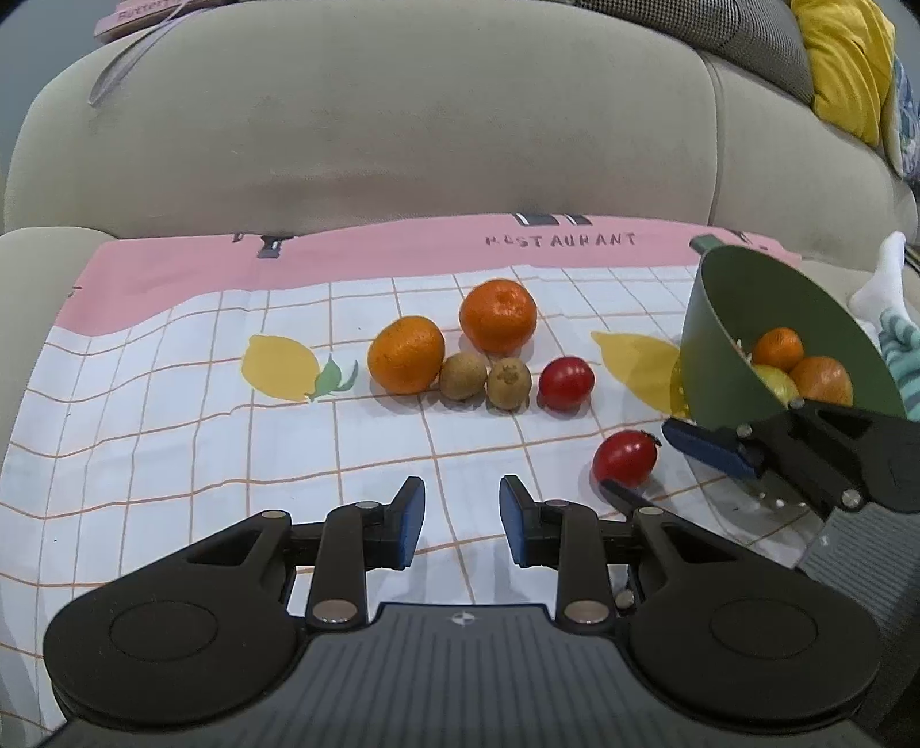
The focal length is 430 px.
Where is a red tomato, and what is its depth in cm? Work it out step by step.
Pixel: (567, 383)
Edge pixels: (564, 414), (568, 356)
Apparent size = √((568 − 564)² + (414 − 356)²) = 58 px
True size ≈ 3.3 cm
Depth = focal length × true size ÷ apparent size = 430 × 3.3 ÷ 58 = 24.5 cm
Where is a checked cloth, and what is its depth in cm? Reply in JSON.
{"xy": [173, 415], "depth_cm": 22.3}
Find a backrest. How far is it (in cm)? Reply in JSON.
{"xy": [403, 144], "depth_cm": 38.4}
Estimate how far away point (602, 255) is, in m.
0.387
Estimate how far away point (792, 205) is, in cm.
50.8
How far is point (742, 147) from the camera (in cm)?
45.4
